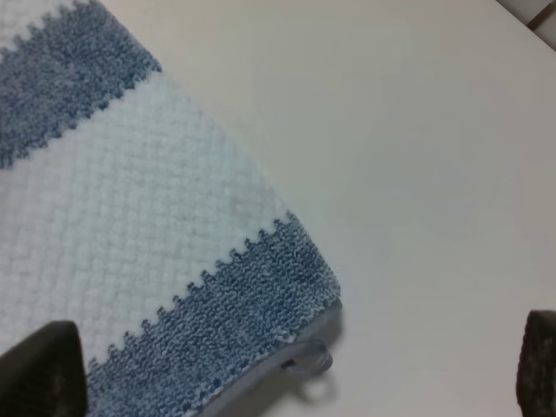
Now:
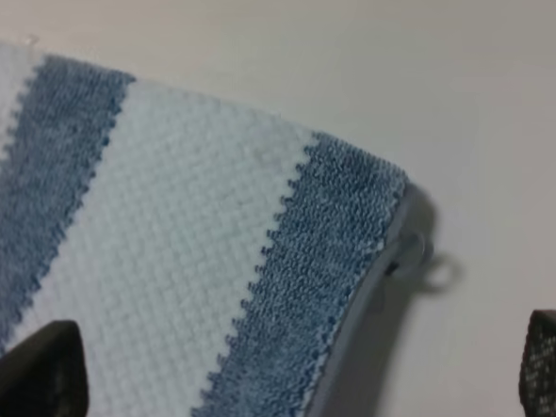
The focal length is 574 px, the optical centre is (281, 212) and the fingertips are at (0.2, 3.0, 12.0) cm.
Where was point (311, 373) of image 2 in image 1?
out of view
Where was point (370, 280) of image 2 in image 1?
[266, 365]
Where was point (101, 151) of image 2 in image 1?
[94, 111]
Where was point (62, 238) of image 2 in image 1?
[8, 165]
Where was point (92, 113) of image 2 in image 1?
[106, 74]
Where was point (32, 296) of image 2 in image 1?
out of view
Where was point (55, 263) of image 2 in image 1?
out of view
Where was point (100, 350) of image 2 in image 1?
out of view
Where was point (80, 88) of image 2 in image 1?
[108, 45]
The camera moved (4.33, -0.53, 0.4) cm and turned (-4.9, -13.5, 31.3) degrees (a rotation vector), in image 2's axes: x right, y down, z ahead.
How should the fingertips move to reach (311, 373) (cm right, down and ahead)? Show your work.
Same point in image 1: out of view, so can't triangulate
Depth ≈ 23.7 cm
Right of the camera = (x − centre x) × depth ÷ focal length = (311 − 281) × 23.7 ÷ 574 = 1.2 cm
Down from the camera = (y − centre y) × depth ÷ focal length = (373 − 212) × 23.7 ÷ 574 = 6.6 cm
From the fingertips = (right, down, depth) − fingertips = (1.2, 6.6, 23.7) − (0.2, 3.0, 12.0) = (1.0, 3.6, 11.7) cm
Would the fingertips close on that exact spot? no
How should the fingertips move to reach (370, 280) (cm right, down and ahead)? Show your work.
Same point in image 1: (266, 365)
Lens distortion: small
Corrected for the turn = (266, 365) rotated by (4.9, 13.5, -31.3) degrees = (467, 269)
Disparity in x = 467 − 370 = 97 px
Pixels from centre = 467 − 281 = 186 px
Depth = (focal length × move right − pixels from centre × move ahead) ÷ disparity = (574 × 4.33 − 186 × 0.4) ÷ 97 = (2485.42 − 74.4) ÷ 97 = 2411.02 ÷ 97 = 24.9 cm
Right of the camera = (x − centre x) × depth ÷ focal length = (370 − 281) × 24.9 ÷ 574 = 3.9 cm
Down from the camera = (y − centre y) × depth ÷ focal length = (280 − 212) × 24.9 ÷ 574 = 2.9 cm
From the fingertips = (right, down, depth) − fingertips = (3.9, 2.9, 24.9) − (0.2, 3.0, 12.0) = (3.7, -0.1, 12.9) cm
Would the fingertips close on that exact spot? no
